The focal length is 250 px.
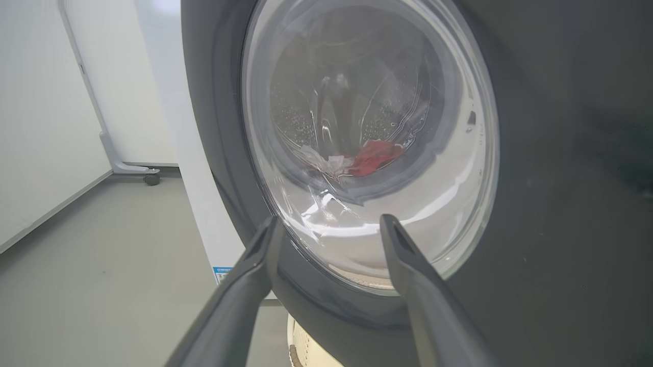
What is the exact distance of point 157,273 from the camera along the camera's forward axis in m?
0.613

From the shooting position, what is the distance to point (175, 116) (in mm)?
350

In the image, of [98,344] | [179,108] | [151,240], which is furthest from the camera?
[151,240]

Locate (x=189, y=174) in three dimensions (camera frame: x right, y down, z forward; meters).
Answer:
(-0.212, -0.007, 0.394)

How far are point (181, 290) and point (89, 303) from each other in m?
0.196

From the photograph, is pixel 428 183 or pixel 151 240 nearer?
pixel 428 183

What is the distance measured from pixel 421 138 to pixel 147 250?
74.0 cm

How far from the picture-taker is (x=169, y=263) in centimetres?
64.3

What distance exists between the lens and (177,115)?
350 millimetres

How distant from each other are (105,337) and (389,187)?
61.9cm

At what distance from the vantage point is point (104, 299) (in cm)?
54.4

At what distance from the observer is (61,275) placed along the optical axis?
1.929 ft

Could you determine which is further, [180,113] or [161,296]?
[161,296]

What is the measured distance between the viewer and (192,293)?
571 mm

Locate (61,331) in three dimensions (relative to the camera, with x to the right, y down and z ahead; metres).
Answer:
(-0.528, 0.307, 0.473)

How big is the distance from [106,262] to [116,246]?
0.055 meters

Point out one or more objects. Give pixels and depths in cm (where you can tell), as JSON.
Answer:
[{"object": "door glass", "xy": [368, 128]}, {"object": "clothes", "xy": [375, 156], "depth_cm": 44.0}]

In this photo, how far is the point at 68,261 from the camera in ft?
2.050
